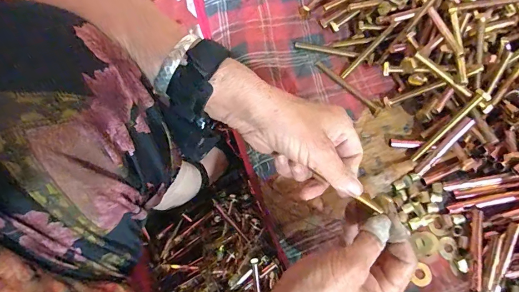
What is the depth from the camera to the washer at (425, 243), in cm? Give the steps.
Edge pixels: (411, 241), (439, 241)
True span across the line of sight ≈ 3.1 cm
Apparent span = 439 - 411 = 28 px
Focal length ≈ 340 px
Depth = focal length · true span / apparent span = 340 · 3.1 / 28 = 37.6 cm
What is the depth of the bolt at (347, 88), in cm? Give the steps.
Edge pixels: (316, 61), (377, 111)
True span across the line of sight ≈ 10.3 cm
Apparent span = √((377 - 316)² + (111 - 61)²) = 79 px
Depth = focal length · true span / apparent span = 340 · 10.3 / 79 = 44.3 cm
